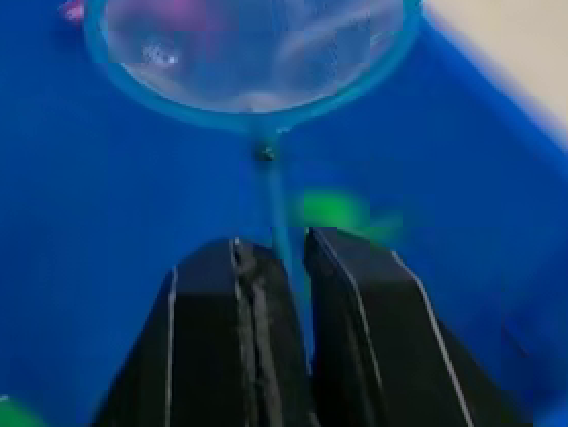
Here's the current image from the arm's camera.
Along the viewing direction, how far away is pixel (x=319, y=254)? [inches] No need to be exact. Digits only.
3

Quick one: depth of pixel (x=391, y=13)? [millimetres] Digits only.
175

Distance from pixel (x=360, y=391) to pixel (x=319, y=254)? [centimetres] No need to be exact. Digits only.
2

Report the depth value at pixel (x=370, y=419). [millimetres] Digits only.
63

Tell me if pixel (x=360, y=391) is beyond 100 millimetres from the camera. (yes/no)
No

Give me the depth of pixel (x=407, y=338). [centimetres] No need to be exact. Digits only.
7

